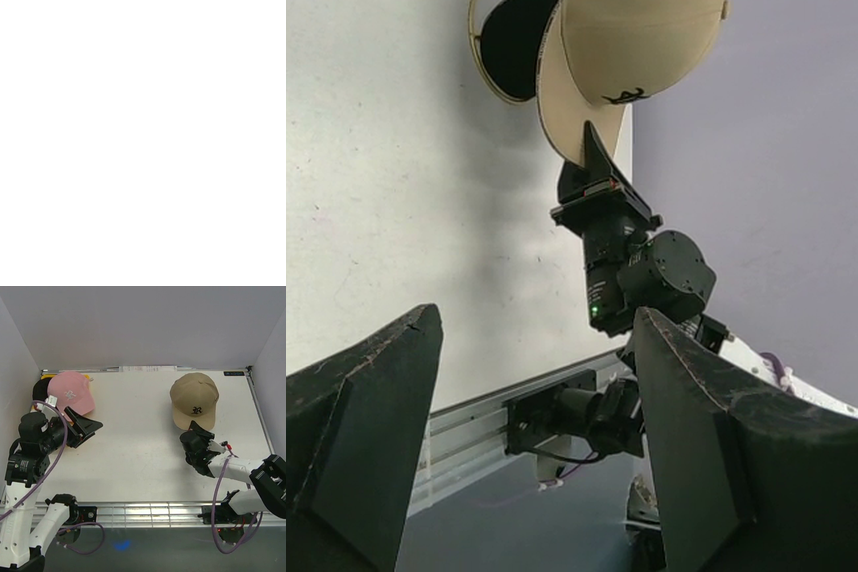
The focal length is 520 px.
tcp to the black form at (519, 37) along the approach axis, how far
Tell me briefly.
42.0 cm in the pointing direction.

how far left or right do the fingers have to go to be in line with the black form at (519, 37)
Tell me briefly.
It's 3.4 cm to the left.

